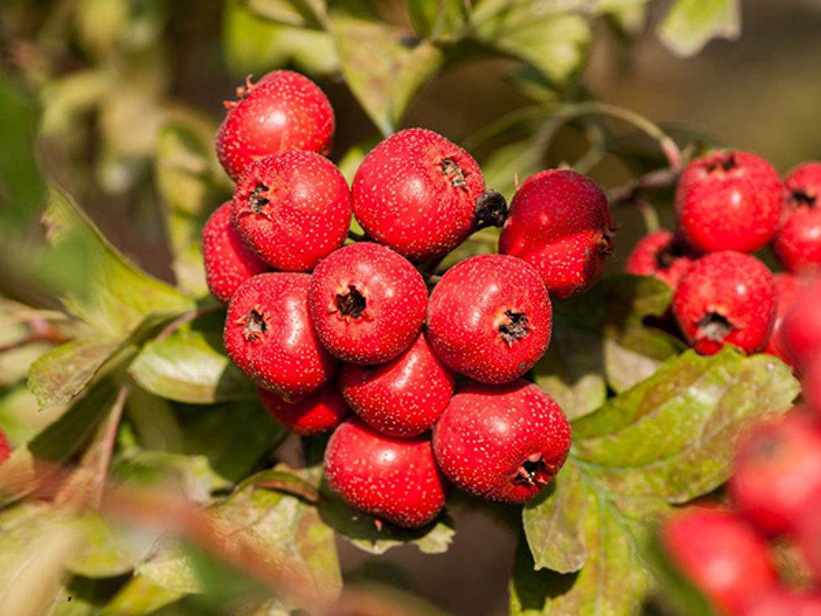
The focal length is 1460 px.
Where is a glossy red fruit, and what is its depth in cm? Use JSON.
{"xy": [502, 440], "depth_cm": 19.2}
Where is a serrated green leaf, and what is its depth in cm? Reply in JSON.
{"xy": [107, 275], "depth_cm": 23.6}
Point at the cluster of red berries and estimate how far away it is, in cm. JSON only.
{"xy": [387, 310], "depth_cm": 18.9}
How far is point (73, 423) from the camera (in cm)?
23.5
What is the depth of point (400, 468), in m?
0.200
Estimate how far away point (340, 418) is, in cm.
20.9
